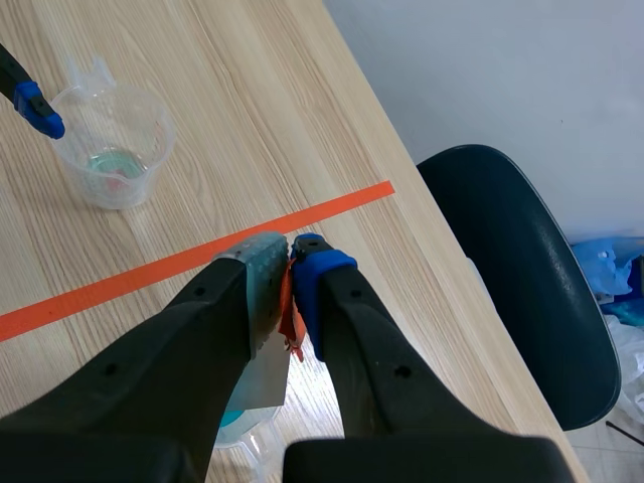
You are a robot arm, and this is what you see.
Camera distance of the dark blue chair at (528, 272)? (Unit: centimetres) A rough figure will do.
It's roughly 56 centimetres from the lens.
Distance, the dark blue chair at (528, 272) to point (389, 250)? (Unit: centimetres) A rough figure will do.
It's about 22 centimetres.
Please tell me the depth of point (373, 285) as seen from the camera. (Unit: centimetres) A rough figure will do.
The camera is 48 centimetres from point (373, 285).
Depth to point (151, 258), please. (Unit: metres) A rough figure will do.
Close to 0.38 metres.
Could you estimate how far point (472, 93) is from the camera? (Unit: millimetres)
1074 millimetres.
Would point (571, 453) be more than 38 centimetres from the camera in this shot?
yes
